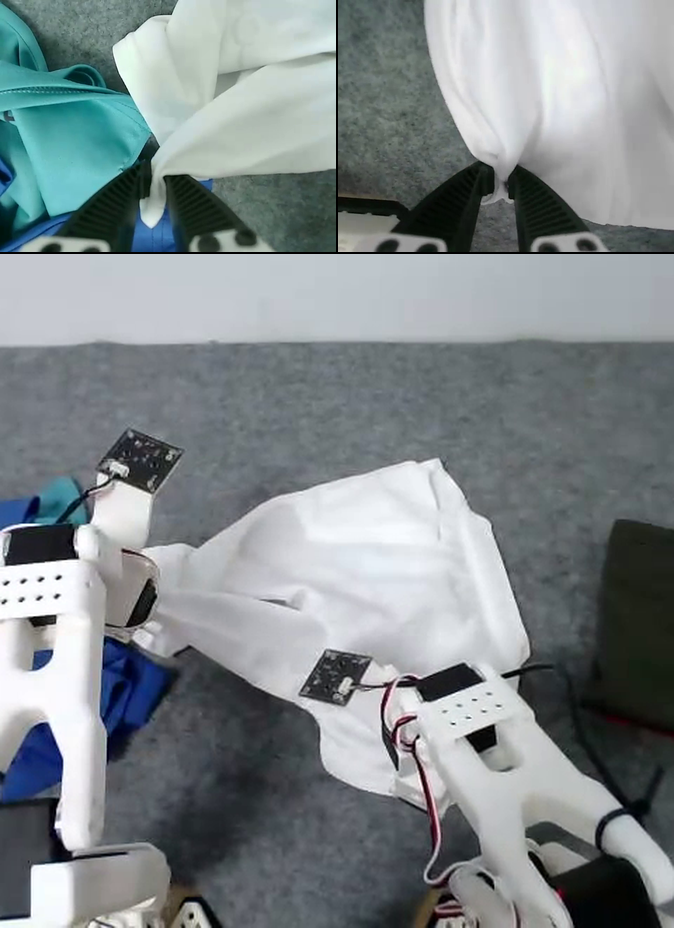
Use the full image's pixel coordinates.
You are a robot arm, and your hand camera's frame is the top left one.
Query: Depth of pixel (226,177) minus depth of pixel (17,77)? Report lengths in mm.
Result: 50 millimetres
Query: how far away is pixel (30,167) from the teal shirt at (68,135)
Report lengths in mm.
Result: 30 millimetres
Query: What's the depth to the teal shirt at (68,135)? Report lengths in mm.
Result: 151 millimetres
